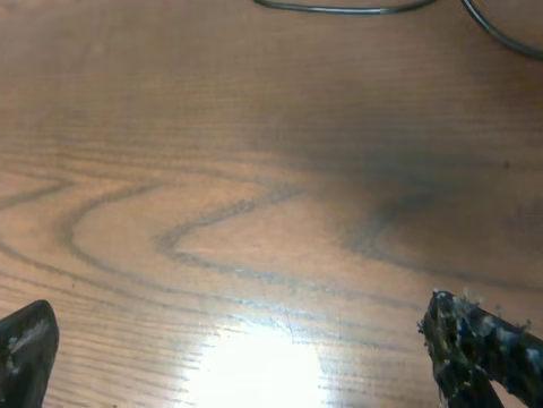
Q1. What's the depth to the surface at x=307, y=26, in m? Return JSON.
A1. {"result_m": 0.275}

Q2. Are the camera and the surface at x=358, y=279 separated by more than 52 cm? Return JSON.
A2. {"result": false}

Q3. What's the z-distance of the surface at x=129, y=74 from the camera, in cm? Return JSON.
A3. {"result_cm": 30.4}

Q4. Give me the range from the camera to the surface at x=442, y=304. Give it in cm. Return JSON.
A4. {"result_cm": 9.3}

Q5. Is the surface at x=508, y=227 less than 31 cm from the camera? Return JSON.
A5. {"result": true}

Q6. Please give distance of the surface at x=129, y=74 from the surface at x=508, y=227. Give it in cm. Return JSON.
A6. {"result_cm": 29.8}

